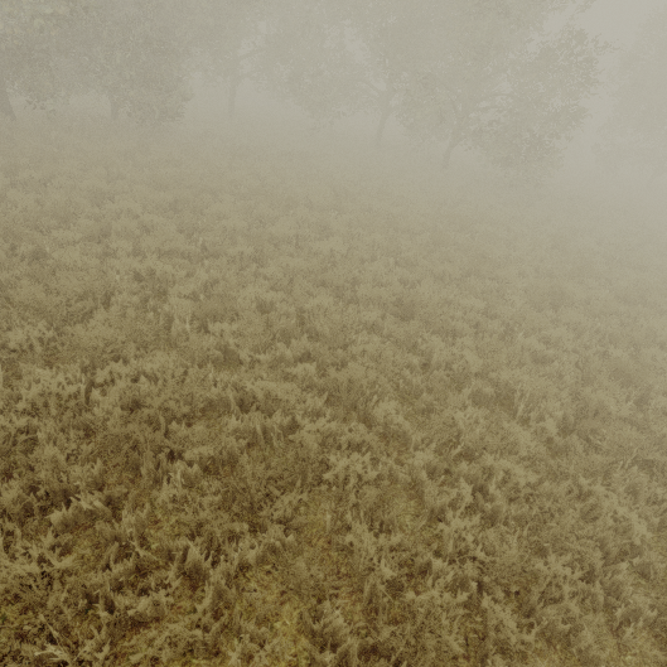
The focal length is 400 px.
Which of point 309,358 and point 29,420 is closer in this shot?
point 29,420

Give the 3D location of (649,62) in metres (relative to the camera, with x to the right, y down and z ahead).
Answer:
(18.54, -15.88, 22.77)

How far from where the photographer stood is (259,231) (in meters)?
10.3

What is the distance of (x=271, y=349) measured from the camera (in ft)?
21.3

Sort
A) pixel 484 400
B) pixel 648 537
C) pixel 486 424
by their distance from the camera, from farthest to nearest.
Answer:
pixel 484 400 → pixel 486 424 → pixel 648 537

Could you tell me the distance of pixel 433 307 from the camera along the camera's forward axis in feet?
24.9

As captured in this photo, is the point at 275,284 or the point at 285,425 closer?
the point at 285,425

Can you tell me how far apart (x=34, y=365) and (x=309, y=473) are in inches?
153

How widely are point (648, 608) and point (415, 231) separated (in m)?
9.64

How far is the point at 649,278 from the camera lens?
10471 mm

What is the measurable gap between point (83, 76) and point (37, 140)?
361cm

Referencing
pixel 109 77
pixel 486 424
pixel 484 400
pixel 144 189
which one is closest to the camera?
pixel 486 424

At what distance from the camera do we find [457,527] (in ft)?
12.9

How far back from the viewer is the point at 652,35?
76.9 feet

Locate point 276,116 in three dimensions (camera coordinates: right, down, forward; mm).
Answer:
(-4274, -16445, 30088)

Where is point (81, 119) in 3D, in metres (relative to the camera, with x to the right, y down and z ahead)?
(-11.10, -9.46, 17.67)

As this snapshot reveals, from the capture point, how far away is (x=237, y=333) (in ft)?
21.4

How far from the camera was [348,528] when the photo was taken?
424cm

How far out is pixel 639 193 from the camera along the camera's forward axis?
25280 mm

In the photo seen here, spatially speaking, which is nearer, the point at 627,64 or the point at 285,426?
the point at 285,426

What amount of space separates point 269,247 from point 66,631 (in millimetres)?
7052

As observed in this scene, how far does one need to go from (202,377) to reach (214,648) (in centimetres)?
287
